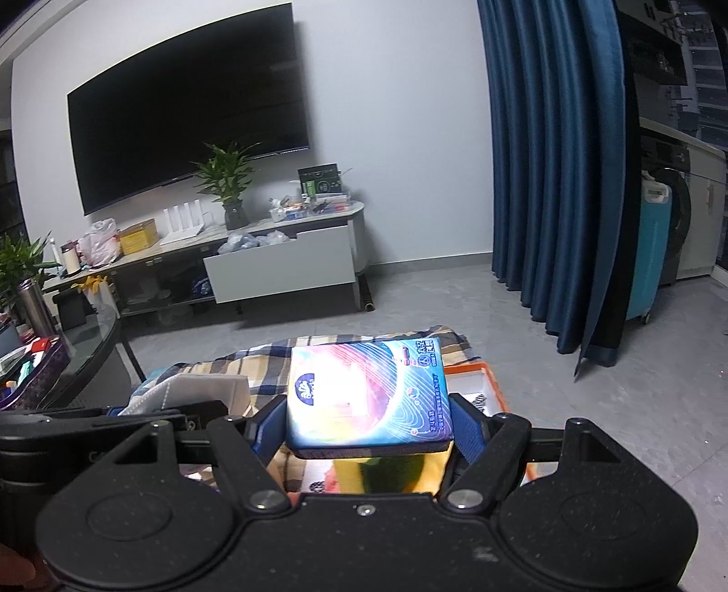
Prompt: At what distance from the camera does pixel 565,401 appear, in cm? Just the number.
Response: 89

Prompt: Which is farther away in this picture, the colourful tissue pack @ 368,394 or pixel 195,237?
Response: pixel 195,237

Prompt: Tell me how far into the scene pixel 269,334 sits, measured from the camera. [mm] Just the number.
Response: 1445

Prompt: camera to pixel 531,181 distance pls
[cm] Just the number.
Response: 115

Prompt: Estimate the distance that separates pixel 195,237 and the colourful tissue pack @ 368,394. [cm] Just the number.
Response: 157

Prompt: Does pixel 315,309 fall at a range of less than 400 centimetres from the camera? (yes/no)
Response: yes

